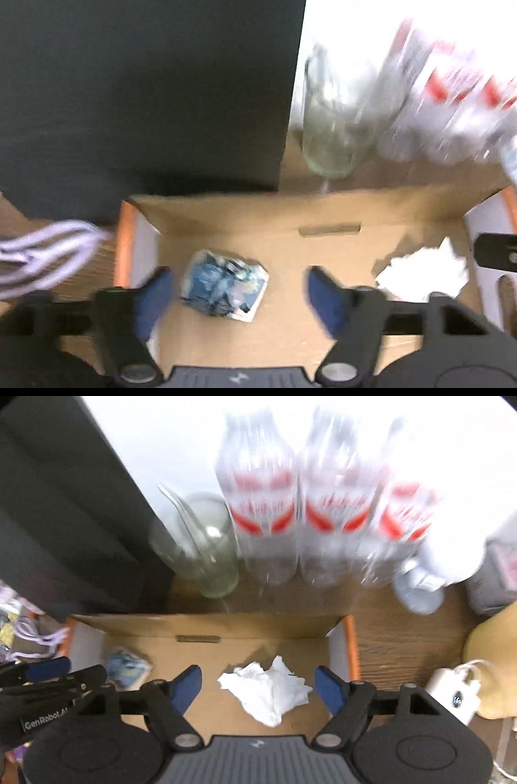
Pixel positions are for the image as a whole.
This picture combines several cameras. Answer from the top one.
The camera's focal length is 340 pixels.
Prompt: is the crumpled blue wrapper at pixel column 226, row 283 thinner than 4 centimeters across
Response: no

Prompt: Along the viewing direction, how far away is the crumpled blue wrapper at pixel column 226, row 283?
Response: The crumpled blue wrapper at pixel column 226, row 283 has a depth from the camera of 28.9 centimeters.

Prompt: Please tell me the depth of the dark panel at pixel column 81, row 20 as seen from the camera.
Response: The dark panel at pixel column 81, row 20 lies at roughly 13.2 centimeters from the camera.

